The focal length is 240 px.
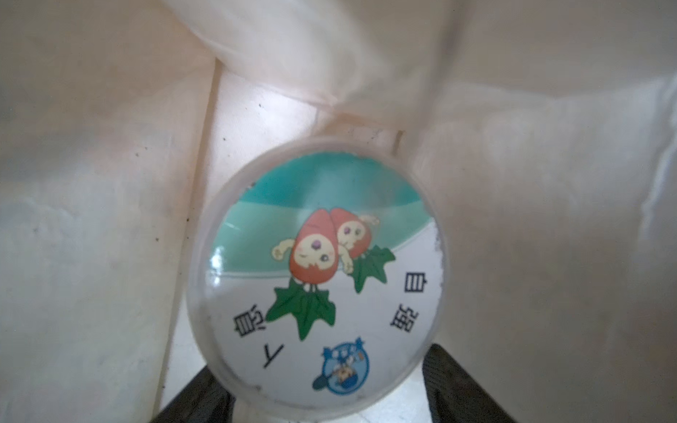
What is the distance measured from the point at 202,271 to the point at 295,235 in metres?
0.03

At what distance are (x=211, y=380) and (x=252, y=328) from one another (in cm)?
2.3

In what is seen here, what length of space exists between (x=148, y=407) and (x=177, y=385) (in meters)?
0.02

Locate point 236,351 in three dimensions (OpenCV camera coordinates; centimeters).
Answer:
(-2.8, 3.6, 6.6)

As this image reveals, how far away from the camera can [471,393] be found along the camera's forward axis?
0.07 m

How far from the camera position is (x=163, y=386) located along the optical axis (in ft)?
0.42

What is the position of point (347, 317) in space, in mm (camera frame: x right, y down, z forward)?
(3, 30, 74)

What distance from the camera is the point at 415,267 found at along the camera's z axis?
7.9 centimetres

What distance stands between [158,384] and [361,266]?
13.6 cm

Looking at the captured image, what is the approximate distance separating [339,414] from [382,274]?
40 mm

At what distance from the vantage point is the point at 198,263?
66 millimetres

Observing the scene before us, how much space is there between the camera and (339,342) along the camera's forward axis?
73 millimetres

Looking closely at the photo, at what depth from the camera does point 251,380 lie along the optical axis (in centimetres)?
6.6

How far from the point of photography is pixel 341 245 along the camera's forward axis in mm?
75

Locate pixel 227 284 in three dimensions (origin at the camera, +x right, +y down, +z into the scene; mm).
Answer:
(-31, 19, 67)

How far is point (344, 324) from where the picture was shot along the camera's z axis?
0.241 ft

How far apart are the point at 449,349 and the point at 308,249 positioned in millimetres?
102

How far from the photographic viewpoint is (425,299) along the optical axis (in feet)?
0.26
